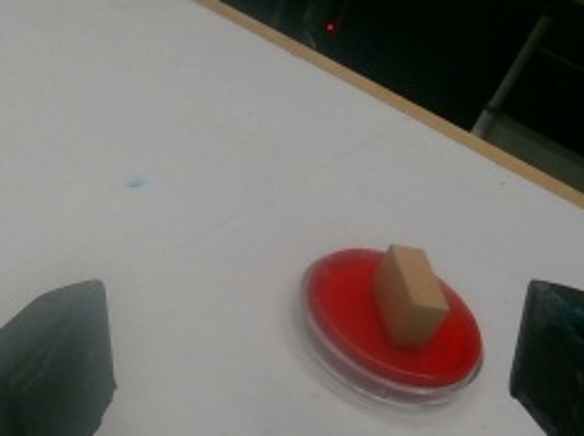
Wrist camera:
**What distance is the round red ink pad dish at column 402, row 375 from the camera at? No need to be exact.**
Estimated at 8 inches.

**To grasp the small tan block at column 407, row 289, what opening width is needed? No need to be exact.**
Probably around 1 inch.

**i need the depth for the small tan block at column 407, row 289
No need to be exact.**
8 inches, roughly.

